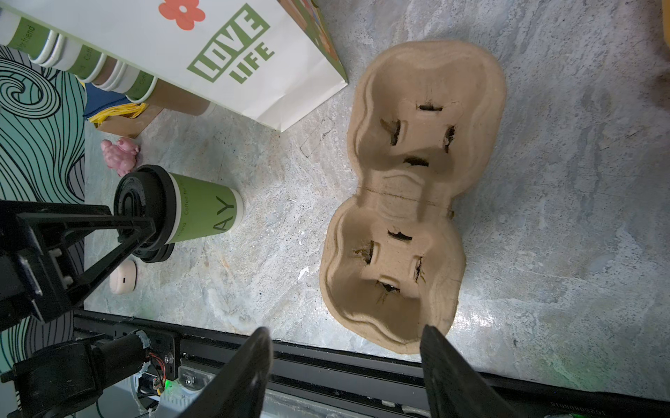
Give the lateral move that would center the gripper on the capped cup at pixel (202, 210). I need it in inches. Left by 6.5 in.
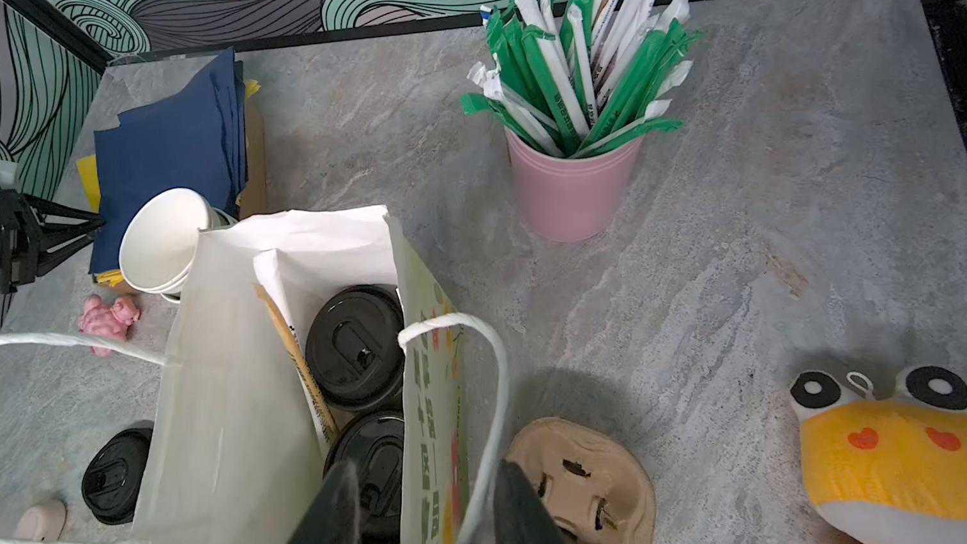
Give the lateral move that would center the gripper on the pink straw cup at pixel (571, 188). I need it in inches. Right by 4.8 in.
